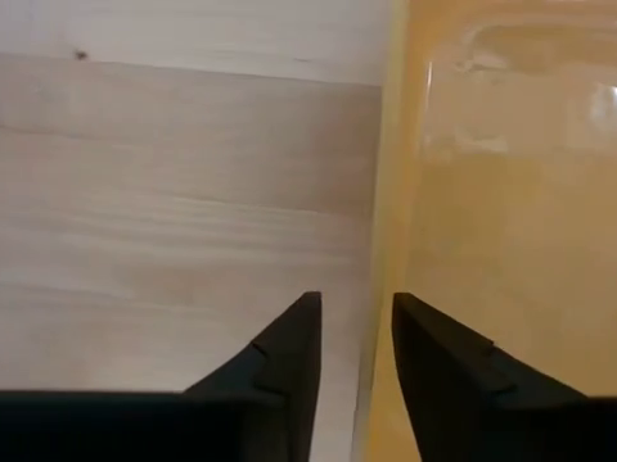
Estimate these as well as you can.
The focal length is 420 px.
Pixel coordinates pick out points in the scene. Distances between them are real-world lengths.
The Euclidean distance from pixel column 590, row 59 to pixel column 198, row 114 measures thirteen centimetres.
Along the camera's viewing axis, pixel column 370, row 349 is seventeen centimetres out.
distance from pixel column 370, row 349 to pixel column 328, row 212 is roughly six centimetres
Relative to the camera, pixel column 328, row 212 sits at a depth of fifteen centimetres.
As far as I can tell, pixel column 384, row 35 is fourteen centimetres from the camera.
